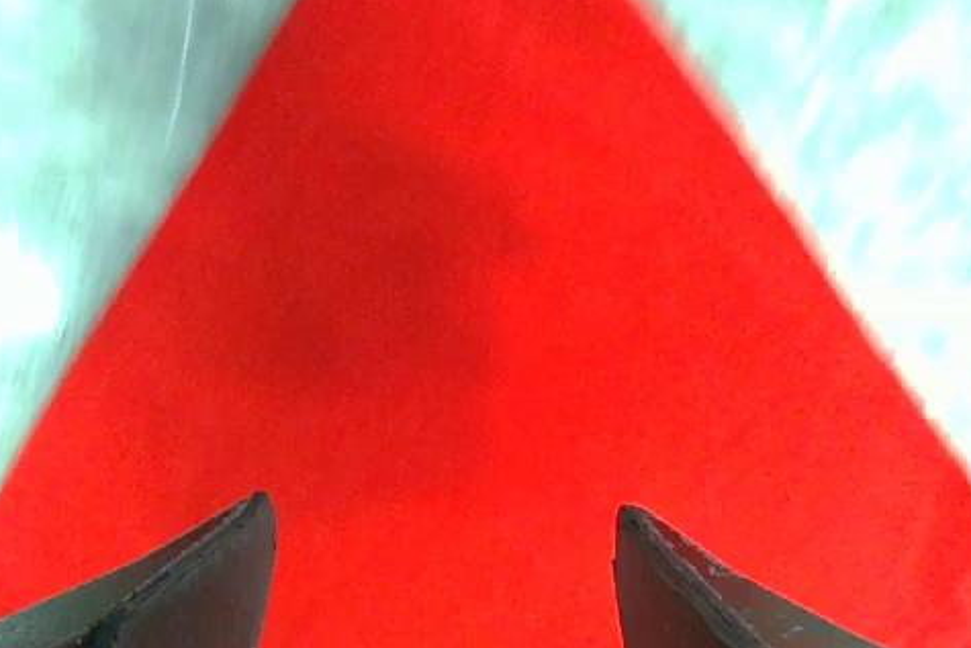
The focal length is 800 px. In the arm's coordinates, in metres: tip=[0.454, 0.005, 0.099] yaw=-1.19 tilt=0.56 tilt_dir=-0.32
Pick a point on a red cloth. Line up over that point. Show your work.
Red cloth: pixel (473, 291)
Where the gripper would land: (341, 362)
Gap right in the picture: about 0.038 m
Gap up in the picture: about 0.016 m
Picture right, in the arm's axes = (cos(yaw), sin(yaw)) = (cos(-1.19), sin(-1.19)) = (0.372, -0.928)
Picture up, in the arm's axes = (-sin(yaw), cos(yaw)) = (0.928, 0.372)
Move = gap right * picture right + gap up * picture up = 0.038 * (0.372, -0.928) + 0.016 * (0.928, 0.372) = (0.029, -0.029) m
Goal = tip + move = (0.454, 0.005) + (0.029, -0.029) = (0.483, -0.024) m
Distance to move = sqrt(0.029^2 + (-0.029)^2) = 0.041 m
Already lined up (within 0.02 m)? 0.041 >= 0.02, so no
